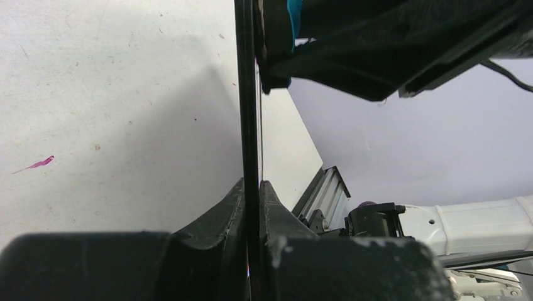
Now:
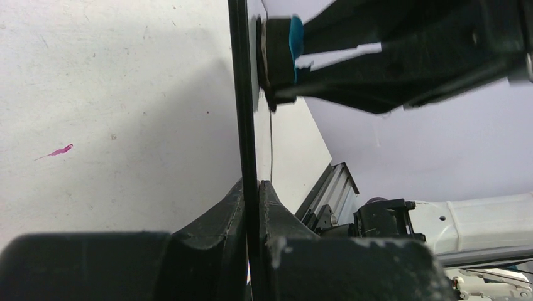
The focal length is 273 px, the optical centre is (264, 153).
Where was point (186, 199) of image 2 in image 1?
[174, 209]
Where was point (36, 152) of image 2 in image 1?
[14, 165]
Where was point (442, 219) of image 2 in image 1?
[432, 222]
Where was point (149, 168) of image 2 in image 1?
[135, 178]
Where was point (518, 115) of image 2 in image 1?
[503, 118]
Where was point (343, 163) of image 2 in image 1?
[334, 167]
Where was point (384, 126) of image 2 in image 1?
[375, 129]
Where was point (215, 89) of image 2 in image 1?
[204, 96]
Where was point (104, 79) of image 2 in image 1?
[88, 88]
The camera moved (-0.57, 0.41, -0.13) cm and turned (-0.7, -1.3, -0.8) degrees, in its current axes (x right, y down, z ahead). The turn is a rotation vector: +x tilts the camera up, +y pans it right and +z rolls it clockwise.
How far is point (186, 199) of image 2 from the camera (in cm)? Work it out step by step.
In image 1: (174, 209)
Lens distortion: small
Corrected for the turn = (174, 209) rotated by (0.7, 1.3, 0.8) degrees = (180, 204)
Disparity in x = 180 - 186 = -6 px, too small to triangulate
Depth ~ 26.8 cm
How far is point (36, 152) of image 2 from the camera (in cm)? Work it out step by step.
In image 1: (14, 165)
Lens distortion: small
Corrected for the turn = (14, 165) rotated by (0.7, 1.3, 0.8) degrees = (25, 158)
Disparity in x = 25 - 36 = -11 px
Pixels from centre = 25 - 264 = -239 px
Depth = (focal length * move right - pixels from centre * move ahead) / disparity = (273 * (-0.57) - (-239) * (-0.13)) / (-11) = (-155.61 - 31.07) / (-11) = -186.68 / (-11) = 17.0 cm
